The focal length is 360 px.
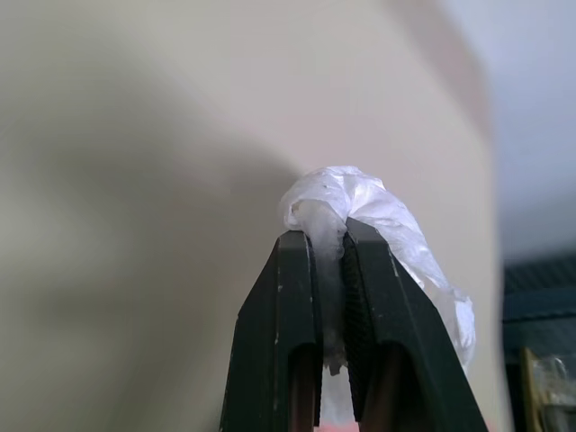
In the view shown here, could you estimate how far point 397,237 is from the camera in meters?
0.105

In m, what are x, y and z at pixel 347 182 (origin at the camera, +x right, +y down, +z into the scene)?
(0.020, -0.010, 0.111)

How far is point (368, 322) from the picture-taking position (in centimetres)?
6.0

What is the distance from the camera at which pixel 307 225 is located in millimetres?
87

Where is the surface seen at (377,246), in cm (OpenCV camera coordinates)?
(1.9, 0.6, 7.4)

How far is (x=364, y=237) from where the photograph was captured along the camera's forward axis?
7.7 cm

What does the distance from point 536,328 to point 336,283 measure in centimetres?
110.5

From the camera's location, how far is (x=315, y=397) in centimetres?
6.4

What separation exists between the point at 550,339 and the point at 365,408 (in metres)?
1.151

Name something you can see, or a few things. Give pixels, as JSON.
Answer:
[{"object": "crumpled clear plastic wad", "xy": [360, 211]}]

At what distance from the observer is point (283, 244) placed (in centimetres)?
7.9

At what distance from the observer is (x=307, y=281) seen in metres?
0.068

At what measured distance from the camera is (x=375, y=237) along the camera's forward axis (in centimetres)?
7.7

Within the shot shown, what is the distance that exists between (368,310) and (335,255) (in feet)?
0.068
